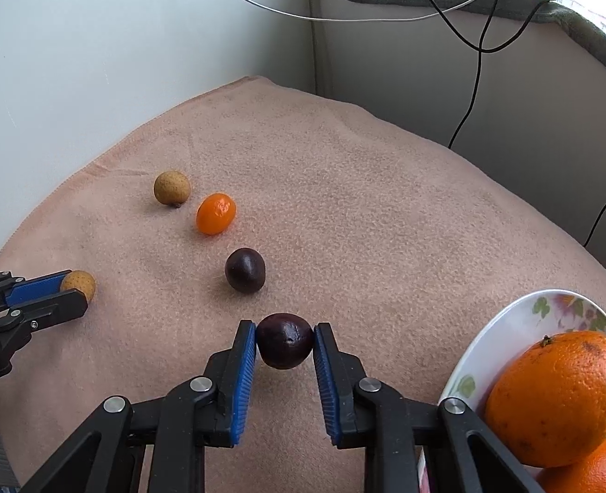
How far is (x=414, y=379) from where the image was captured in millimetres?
125

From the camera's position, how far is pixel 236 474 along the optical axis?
0.10m

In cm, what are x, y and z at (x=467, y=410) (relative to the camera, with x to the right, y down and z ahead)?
(4.9, 4.6, 6.2)

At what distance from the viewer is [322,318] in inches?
5.80

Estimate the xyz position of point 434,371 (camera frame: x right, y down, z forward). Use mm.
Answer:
(69, 63, 126)

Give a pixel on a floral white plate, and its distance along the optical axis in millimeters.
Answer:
[511,318], 110 millimeters

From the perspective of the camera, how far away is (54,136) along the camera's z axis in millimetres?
194

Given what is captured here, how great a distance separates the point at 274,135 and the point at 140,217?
0.457 ft

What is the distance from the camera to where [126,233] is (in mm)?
191

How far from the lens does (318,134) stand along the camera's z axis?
0.25 meters

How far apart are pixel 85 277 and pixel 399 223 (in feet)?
0.69

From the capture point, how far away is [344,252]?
17.2cm

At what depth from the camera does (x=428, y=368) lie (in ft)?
0.42

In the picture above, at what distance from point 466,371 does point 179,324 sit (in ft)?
0.49

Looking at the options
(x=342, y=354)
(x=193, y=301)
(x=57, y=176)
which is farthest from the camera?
(x=57, y=176)

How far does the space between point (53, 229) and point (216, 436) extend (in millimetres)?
271

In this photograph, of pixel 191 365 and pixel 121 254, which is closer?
pixel 191 365

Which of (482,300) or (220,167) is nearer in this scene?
(482,300)

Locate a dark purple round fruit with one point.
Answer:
[284, 341]
